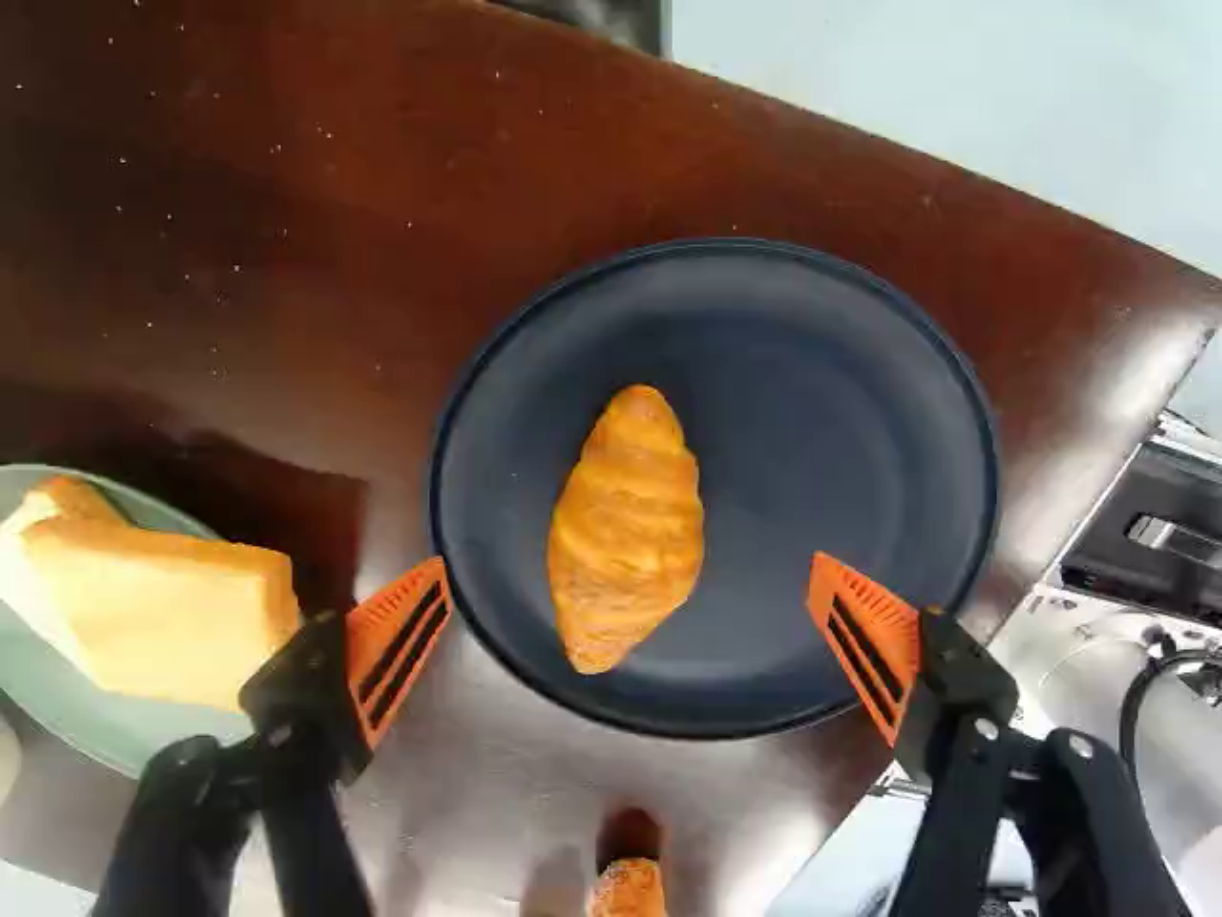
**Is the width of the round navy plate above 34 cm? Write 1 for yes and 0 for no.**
0

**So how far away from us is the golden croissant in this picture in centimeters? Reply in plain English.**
Close to 17.6 cm.

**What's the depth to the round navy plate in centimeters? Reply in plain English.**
I'd estimate 19.4 cm.

